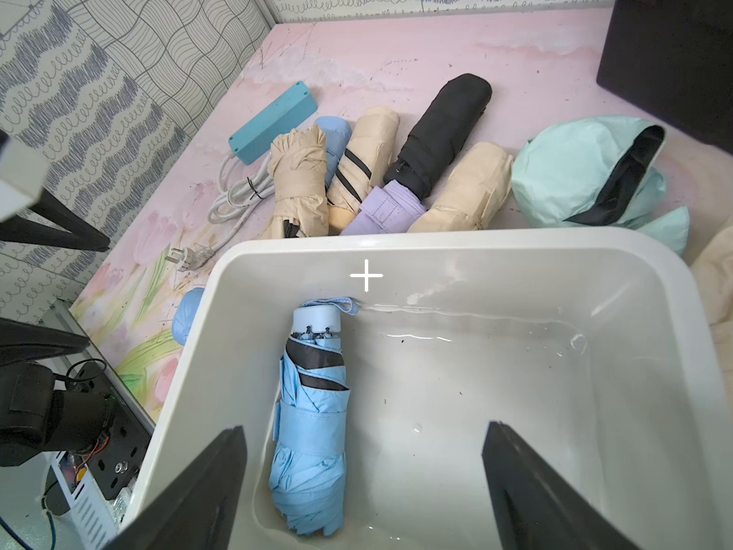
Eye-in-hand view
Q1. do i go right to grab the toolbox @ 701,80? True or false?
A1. true

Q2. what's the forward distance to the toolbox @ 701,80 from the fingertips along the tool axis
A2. approximately 0.238 m

